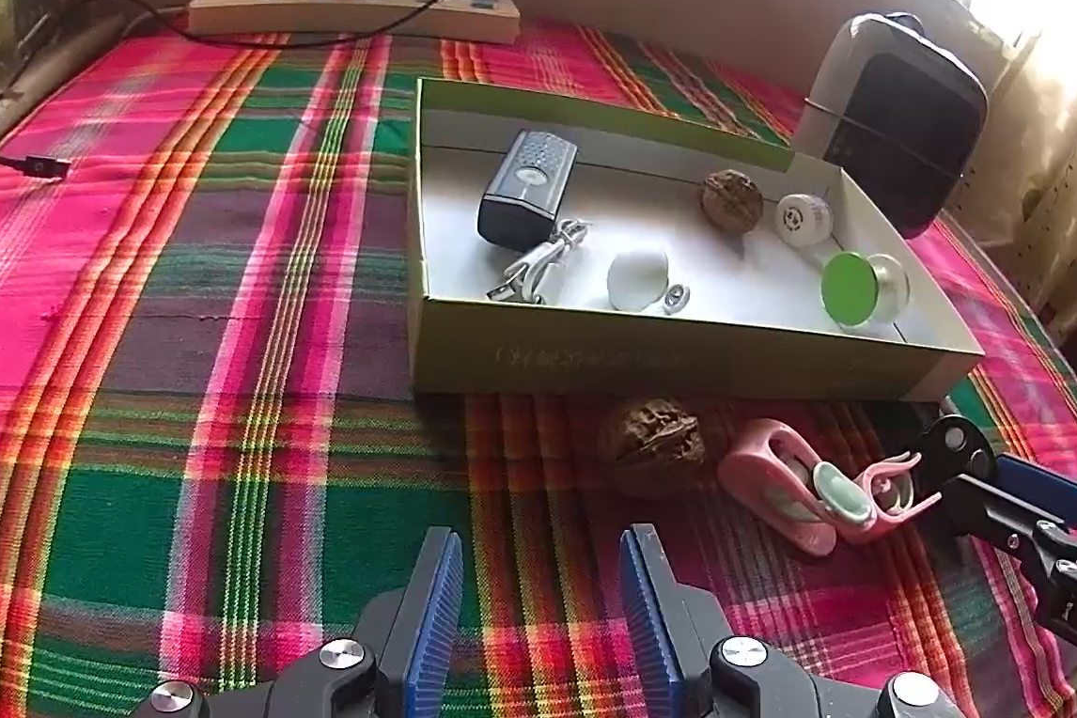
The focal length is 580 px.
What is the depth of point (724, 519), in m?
0.16
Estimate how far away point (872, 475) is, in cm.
16.1
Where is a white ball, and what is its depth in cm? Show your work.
Location: (641, 271)
Edge pixels: (607, 280), (668, 280)
Size in the image = 668 - 607 = 61 px
Physical size: about 2.1 cm
Distance from the camera = focal length * physical size / size in the image = 580 * 2.1 / 61 = 20.0 cm
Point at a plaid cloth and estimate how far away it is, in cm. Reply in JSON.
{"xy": [124, 440], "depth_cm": 12.8}
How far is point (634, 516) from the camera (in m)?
0.15
